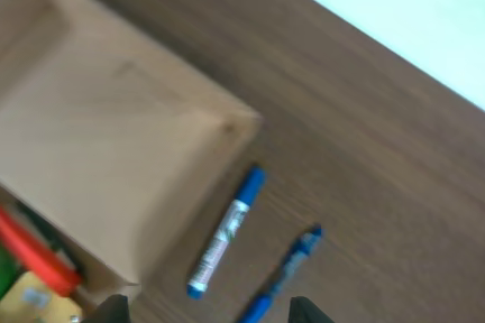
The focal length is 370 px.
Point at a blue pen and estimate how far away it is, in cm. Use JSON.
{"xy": [301, 250], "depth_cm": 35.8}
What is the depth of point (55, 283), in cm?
31.0
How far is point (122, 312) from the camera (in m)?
0.09
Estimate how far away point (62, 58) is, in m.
0.29
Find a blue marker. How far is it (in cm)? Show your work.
Position in the image: (254, 181)
Opposite edges: (191, 297), (260, 168)
Apparent size = √((260 - 191)² + (297 - 168)²) = 146 px
True size ≈ 14.1 cm
Depth = focal length × true size / apparent size = 370 × 14.1 / 146 = 35.7 cm
